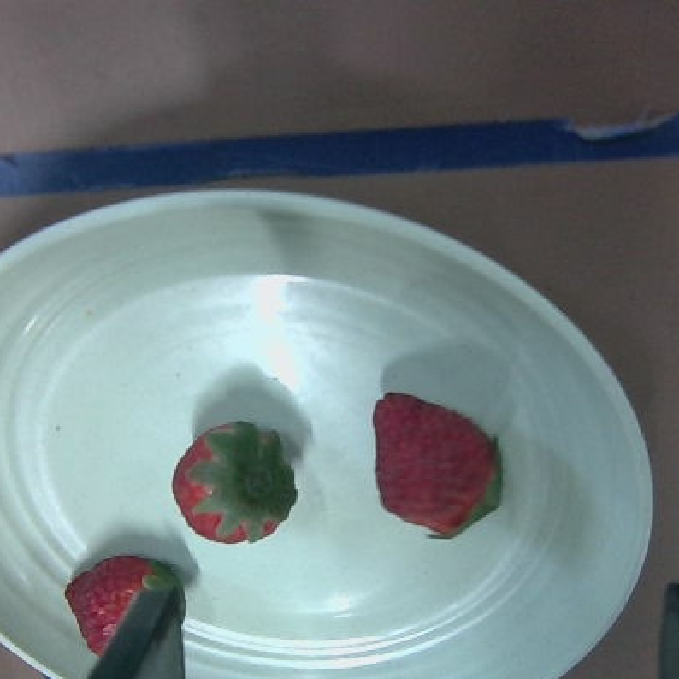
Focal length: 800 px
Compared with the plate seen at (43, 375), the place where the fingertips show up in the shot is lower.
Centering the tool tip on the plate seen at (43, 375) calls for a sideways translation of 0.094 m to the left.
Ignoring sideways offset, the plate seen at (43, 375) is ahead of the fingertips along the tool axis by 0.051 m.
